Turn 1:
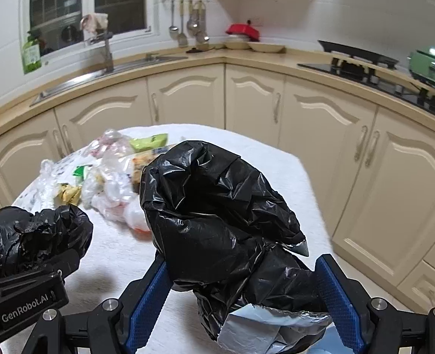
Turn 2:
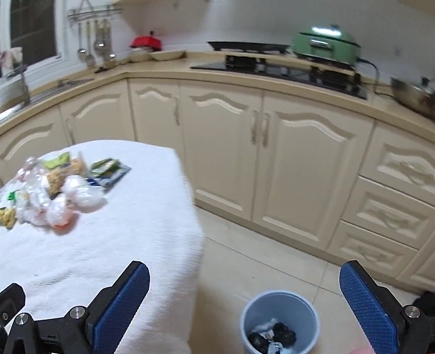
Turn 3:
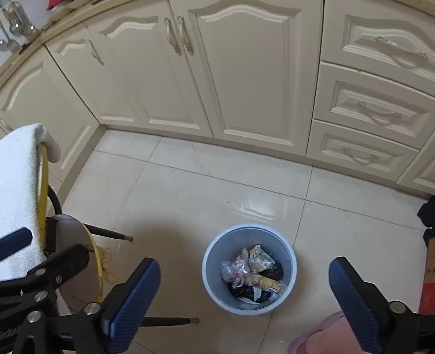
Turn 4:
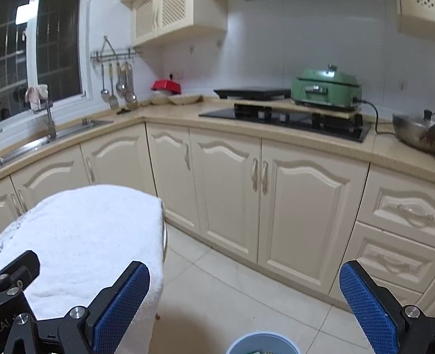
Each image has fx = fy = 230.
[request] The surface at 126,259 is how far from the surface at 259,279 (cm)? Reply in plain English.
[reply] Straight-line distance, the surface at 259,279 to the surface at 126,259: 93.1 centimeters.
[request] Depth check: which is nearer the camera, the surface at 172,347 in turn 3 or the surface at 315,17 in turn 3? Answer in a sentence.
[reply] Of the surface at 172,347 in turn 3 and the surface at 315,17 in turn 3, the shallower in depth is the surface at 315,17 in turn 3.
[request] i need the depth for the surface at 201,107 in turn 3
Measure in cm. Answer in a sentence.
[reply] The camera is separated from the surface at 201,107 in turn 3 by 86.5 centimeters.
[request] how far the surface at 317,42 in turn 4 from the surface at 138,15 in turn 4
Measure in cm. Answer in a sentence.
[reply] Taking depth into account, the surface at 317,42 in turn 4 and the surface at 138,15 in turn 4 are 135.2 centimeters apart.
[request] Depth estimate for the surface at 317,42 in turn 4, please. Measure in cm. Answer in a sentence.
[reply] In camera coordinates, the surface at 317,42 in turn 4 has a depth of 100.3 centimeters.
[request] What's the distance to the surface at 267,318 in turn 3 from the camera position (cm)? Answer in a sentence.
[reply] The camera is separated from the surface at 267,318 in turn 3 by 67.6 centimeters.
